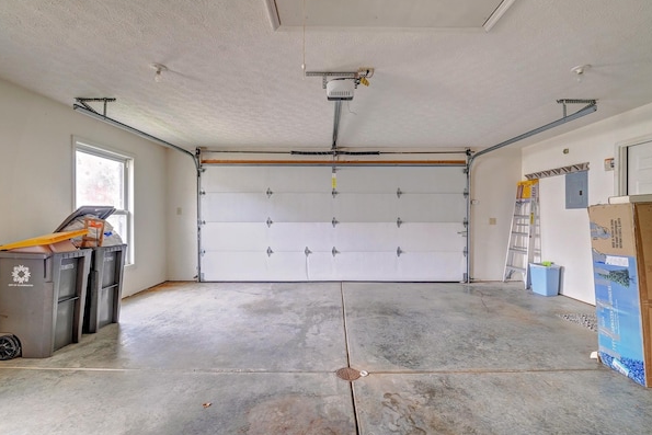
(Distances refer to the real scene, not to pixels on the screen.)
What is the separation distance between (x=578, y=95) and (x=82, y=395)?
5.13m

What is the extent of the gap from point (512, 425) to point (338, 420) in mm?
1050

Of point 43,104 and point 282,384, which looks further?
point 43,104

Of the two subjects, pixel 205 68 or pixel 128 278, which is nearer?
pixel 205 68

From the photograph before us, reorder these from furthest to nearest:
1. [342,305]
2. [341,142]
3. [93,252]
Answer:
[341,142] > [342,305] > [93,252]

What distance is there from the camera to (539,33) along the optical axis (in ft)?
6.15

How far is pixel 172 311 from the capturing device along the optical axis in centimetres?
358

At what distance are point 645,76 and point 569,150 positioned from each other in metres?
1.90

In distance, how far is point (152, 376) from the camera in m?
2.13

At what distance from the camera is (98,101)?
2963 millimetres

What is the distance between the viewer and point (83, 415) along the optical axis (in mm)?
1699

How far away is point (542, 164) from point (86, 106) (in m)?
6.61

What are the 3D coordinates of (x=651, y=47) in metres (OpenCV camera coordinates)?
(2.41, -1.26, 2.04)

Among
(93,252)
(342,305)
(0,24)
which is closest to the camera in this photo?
(0,24)

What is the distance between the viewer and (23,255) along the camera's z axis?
7.40ft

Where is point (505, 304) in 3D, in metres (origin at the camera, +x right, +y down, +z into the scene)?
(2.57, 1.24, 3.91)

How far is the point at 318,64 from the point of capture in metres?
2.23

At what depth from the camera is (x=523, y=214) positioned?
199 inches

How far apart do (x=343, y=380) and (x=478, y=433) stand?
89cm

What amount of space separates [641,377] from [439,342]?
1.38 meters

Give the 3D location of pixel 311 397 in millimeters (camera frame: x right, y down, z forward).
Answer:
(-99, 1240, 1872)

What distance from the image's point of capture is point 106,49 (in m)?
2.05

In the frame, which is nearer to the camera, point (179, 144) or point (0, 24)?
point (0, 24)
